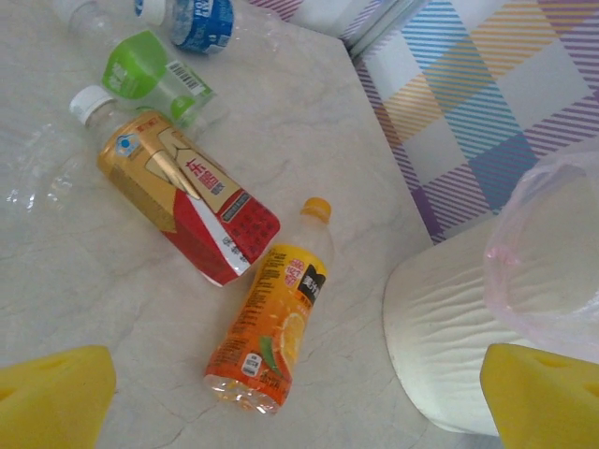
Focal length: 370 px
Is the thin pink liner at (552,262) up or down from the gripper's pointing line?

Down

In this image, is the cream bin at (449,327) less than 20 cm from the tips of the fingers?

No

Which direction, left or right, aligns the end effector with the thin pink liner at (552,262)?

Right

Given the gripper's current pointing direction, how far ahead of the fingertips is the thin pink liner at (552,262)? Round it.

~18 cm

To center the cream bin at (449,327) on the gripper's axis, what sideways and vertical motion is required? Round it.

15 cm right, 17 cm down

